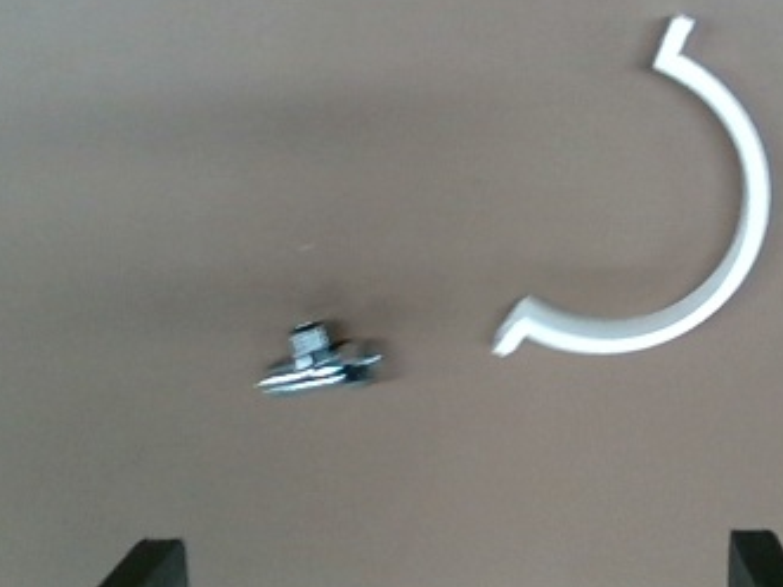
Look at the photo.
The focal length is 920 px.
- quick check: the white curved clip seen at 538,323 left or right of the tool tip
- Right.
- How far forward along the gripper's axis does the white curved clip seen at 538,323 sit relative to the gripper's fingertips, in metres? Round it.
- 0.31 metres.
